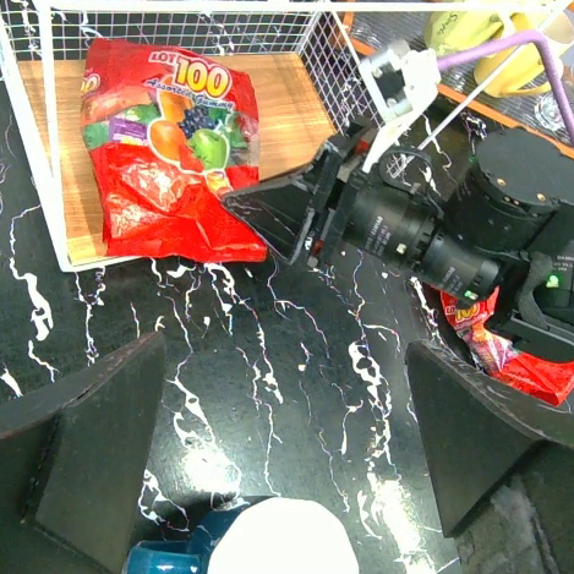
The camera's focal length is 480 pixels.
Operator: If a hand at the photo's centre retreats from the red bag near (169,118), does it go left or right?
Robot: Right
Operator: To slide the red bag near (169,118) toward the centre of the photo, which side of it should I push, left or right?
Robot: Left
